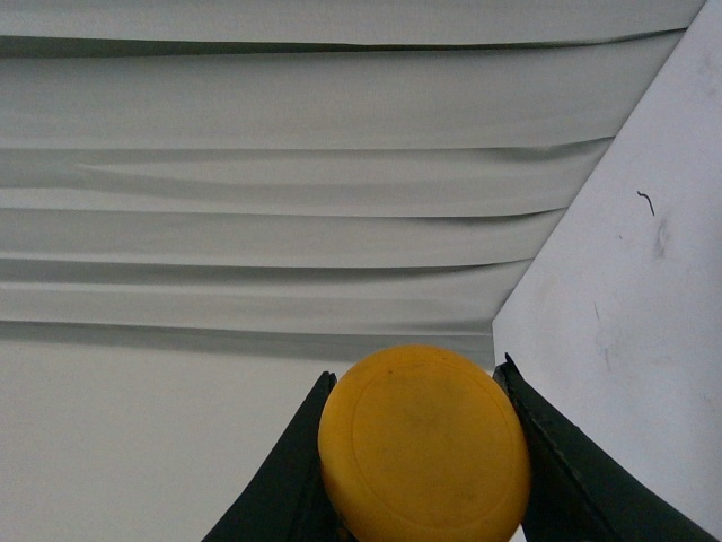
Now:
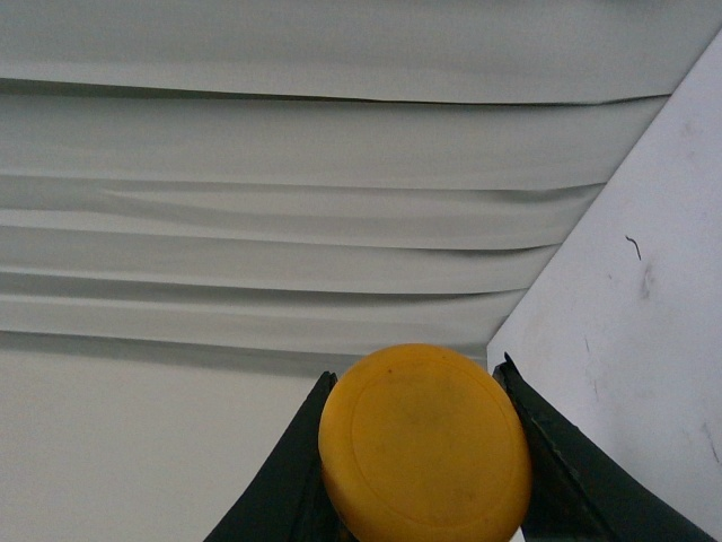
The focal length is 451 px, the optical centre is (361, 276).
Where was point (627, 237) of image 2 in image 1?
[639, 193]
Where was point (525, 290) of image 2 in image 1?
[530, 260]
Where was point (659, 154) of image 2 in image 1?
[674, 96]
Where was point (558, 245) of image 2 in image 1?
[565, 208]
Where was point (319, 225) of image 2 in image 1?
[309, 194]
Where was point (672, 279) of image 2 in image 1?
[690, 233]
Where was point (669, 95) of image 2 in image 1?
[685, 28]
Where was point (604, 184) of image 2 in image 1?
[613, 137]
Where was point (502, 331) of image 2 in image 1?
[508, 305]
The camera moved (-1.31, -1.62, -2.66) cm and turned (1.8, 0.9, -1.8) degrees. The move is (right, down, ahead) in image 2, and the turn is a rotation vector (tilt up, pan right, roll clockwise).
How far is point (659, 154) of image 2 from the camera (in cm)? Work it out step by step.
In image 1: (674, 96)
Lens distortion: small
Without the rotation = (674, 96) rotated by (-1.8, -0.9, 1.8) degrees = (665, 124)
Shift in y = 124 − 154 = -30 px
Pixels from centre = 124 − 276 = -152 px
Depth = (focal length × move down − pixels from centre × move ahead) ÷ shift = (451 × (-1.62) − (-152) × (-2.66)) ÷ (-30) = (-730.62 − 404.32) ÷ (-30) = -1134.94 ÷ (-30) = 37.8 cm
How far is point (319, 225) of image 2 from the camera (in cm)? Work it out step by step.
In image 1: (309, 194)
Lens distortion: small
Without the rotation = (309, 194) rotated by (-1.8, -0.9, 1.8) degrees = (304, 207)
Shift in y = 207 − 225 = -18 px
Pixels from centre = 207 − 276 = -69 px
Depth = (focal length × move down − pixels from centre × move ahead) ÷ shift = (451 × (-1.62) − (-69) × (-2.66)) ÷ (-18) = (-730.62 − 183.54) ÷ (-18) = -914.16 ÷ (-18) = 50.8 cm
